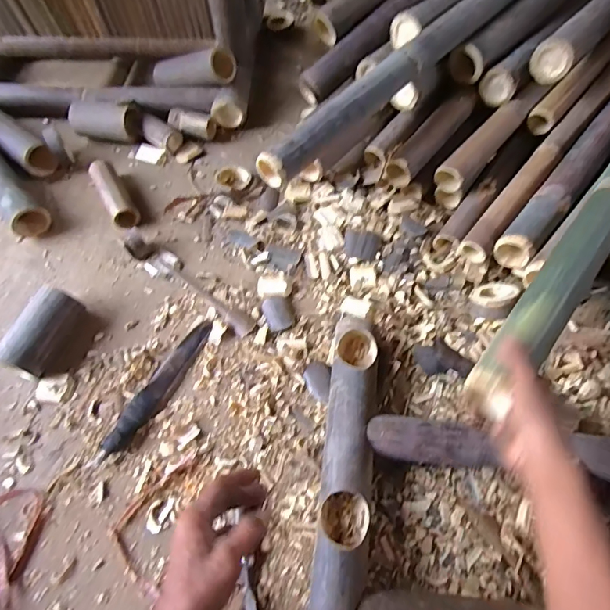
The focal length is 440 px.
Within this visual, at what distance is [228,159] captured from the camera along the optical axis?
94.3 cm

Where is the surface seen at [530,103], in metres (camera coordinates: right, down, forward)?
(0.455, -0.406, 0.877)

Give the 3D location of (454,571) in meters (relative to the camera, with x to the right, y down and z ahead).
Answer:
(0.202, 0.359, 0.587)

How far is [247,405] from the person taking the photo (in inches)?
27.44

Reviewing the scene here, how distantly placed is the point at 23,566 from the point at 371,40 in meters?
1.130

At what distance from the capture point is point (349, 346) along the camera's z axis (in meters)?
0.714

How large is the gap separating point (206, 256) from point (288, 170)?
245 mm

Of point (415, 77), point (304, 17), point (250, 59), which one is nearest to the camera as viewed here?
point (415, 77)

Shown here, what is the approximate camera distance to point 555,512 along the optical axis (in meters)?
0.397

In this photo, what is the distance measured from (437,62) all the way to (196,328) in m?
0.700

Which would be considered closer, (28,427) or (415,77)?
(28,427)

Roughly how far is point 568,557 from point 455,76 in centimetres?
85.6

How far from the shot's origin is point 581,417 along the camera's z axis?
26.73 inches

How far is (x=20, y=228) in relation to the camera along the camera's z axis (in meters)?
0.825

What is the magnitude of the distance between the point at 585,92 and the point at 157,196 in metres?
0.905

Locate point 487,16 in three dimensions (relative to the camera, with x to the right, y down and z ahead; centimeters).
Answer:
(36.7, -57.9, 87.4)

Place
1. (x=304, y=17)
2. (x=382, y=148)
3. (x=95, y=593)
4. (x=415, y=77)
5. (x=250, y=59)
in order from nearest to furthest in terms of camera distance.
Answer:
1. (x=95, y=593)
2. (x=415, y=77)
3. (x=382, y=148)
4. (x=250, y=59)
5. (x=304, y=17)

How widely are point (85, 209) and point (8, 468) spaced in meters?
0.504

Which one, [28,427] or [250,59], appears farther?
[250,59]

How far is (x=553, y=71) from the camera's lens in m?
0.809

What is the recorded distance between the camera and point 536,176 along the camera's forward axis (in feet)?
2.627

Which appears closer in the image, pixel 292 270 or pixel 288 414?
pixel 288 414

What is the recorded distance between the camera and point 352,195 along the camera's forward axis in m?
0.871
